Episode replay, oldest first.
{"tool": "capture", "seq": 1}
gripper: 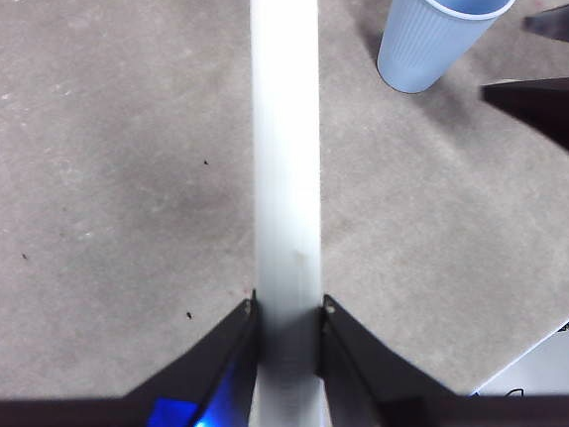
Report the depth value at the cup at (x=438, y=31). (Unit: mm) 318 mm.
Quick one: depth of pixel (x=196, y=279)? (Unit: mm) 330 mm, roughly.
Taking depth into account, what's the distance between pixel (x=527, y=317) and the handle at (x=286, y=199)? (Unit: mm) Around 308 mm.
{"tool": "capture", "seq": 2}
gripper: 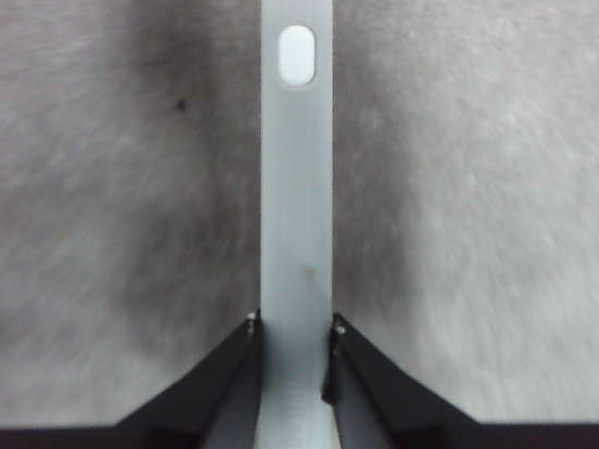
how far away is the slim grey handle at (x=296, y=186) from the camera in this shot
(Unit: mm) Estimated at 118 mm.
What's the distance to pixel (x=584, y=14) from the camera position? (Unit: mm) 193 mm from the camera.
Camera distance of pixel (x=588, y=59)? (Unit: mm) Depth: 191 mm.
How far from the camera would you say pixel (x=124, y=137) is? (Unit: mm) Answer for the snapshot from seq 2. Pixel (x=124, y=137) sits about 162 mm away.
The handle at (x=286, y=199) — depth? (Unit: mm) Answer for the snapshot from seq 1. 116 mm or so.
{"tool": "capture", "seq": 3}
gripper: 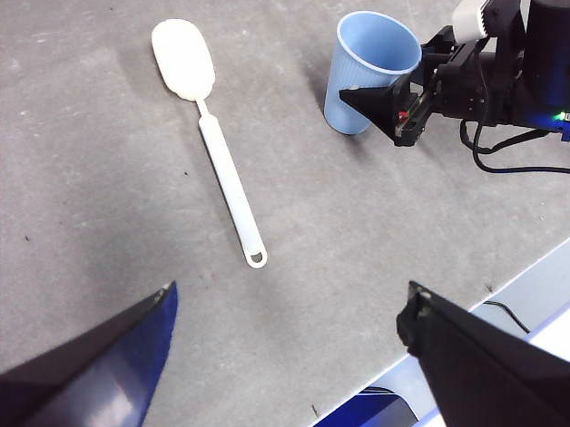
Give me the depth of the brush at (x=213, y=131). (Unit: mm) Looks like 414 mm.
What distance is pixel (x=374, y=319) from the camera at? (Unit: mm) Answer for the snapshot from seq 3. 381 mm, roughly.
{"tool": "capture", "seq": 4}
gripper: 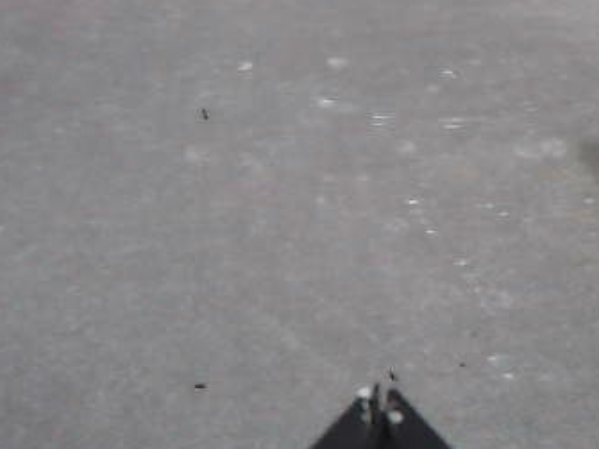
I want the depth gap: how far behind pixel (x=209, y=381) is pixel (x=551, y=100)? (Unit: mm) 217 mm.
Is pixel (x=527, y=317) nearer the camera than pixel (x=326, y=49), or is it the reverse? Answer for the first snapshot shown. Closer: pixel (x=527, y=317)
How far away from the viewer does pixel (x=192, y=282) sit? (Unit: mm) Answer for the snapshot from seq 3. About 364 mm from the camera.
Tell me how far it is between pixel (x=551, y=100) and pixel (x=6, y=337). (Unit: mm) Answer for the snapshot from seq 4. About 362 mm, straight-line.
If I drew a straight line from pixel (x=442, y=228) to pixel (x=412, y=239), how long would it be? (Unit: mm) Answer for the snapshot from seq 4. It comes to 19 mm.
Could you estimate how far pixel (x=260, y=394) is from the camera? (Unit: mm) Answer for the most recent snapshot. I'd estimate 301 mm.
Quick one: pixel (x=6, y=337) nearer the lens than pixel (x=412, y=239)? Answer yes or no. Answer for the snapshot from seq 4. yes
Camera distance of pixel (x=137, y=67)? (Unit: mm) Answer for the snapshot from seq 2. Looks like 166 mm.
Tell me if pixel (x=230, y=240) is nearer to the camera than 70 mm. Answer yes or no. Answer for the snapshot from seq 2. no
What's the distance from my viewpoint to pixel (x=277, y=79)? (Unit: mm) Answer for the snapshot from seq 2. Approximately 119 mm.
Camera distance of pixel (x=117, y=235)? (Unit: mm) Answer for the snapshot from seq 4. Approximately 395 mm.
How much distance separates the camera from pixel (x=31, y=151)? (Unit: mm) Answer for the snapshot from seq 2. 158 mm.
